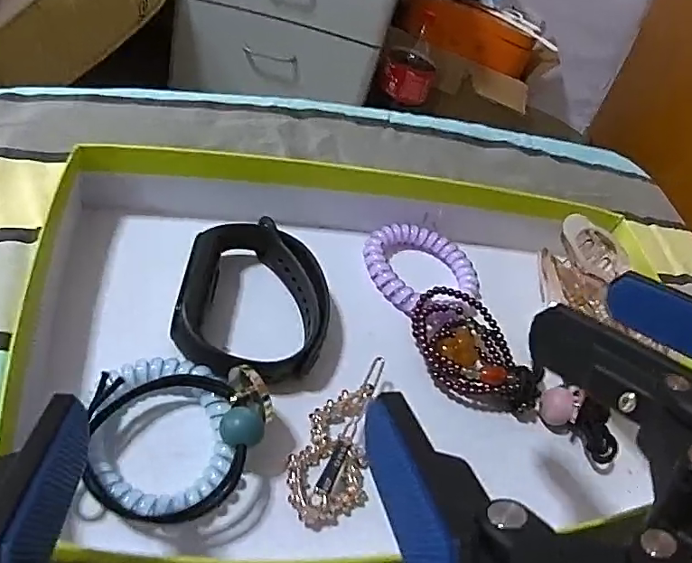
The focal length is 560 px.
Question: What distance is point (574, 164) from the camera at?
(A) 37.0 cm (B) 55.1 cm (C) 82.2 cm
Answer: A

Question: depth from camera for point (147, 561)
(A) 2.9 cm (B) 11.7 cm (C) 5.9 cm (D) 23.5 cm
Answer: B

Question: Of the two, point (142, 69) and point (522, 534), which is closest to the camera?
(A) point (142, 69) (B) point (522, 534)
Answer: B

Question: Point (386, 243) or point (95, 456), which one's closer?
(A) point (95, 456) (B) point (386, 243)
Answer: A

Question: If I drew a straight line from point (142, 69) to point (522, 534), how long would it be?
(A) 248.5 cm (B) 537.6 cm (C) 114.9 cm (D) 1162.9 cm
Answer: C

